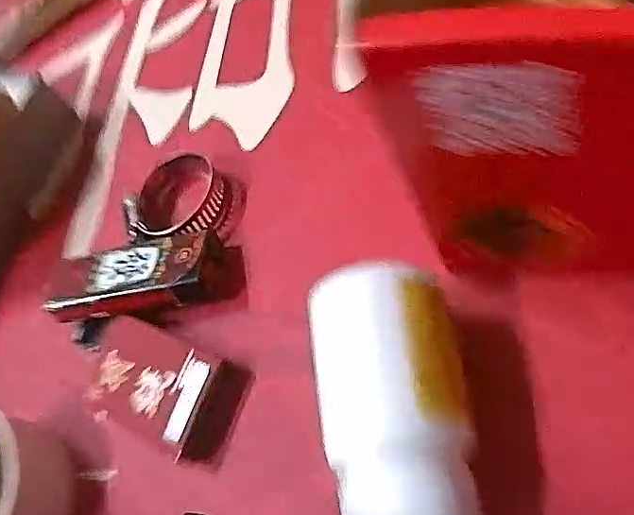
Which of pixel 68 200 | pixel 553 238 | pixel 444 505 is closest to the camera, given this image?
pixel 444 505

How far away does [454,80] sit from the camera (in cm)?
9.8

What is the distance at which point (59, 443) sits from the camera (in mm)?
197

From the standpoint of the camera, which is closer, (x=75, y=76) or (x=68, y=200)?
(x=68, y=200)

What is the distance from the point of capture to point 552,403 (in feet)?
0.463

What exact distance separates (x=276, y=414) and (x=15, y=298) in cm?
15.6

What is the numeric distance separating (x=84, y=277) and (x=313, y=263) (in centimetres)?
8.8

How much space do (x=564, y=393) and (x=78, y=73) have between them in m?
0.308

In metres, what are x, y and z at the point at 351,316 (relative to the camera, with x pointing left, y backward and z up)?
(-0.008, -0.138, -0.014)

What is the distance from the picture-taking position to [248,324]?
7.43 inches

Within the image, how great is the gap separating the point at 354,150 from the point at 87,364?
12.7 cm

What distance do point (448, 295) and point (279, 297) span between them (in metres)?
0.055

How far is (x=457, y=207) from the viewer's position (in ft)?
0.446

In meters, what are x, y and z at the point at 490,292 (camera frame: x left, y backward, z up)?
(-0.049, -0.161, -0.010)

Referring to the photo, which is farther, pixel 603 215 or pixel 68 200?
pixel 68 200

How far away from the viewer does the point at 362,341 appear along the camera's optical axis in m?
0.134

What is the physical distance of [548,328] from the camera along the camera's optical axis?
0.150 m

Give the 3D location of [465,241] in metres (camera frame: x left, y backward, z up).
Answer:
(-0.039, -0.150, 0.005)

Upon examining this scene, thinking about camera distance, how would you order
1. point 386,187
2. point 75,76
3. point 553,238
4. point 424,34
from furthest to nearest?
1. point 75,76
2. point 386,187
3. point 553,238
4. point 424,34

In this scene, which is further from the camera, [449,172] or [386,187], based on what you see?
[386,187]

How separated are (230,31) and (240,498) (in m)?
0.208

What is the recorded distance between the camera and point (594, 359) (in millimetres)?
141

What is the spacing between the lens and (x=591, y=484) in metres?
0.128
